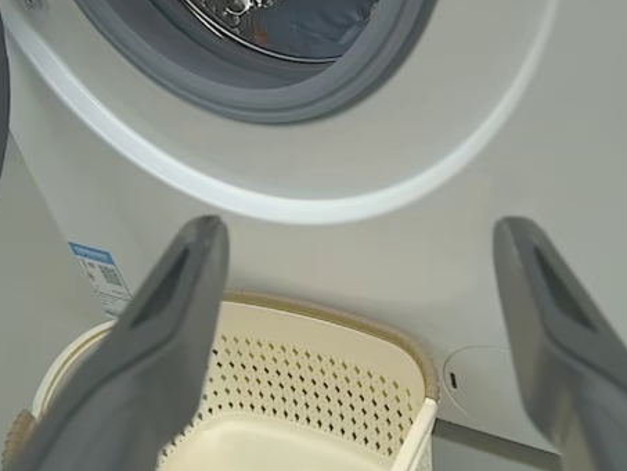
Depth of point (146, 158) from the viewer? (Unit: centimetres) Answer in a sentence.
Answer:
It's 54.8 cm away.
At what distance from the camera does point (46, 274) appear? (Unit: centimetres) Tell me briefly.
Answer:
91.2 cm.
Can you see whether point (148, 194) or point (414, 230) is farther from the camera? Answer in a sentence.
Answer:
Point (148, 194) is further away.
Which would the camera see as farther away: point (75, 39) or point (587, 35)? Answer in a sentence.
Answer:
My answer is point (75, 39).
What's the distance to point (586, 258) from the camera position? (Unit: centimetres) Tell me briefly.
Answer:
40.1 cm.
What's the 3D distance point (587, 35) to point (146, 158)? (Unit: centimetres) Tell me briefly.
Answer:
Around 34.8 cm.
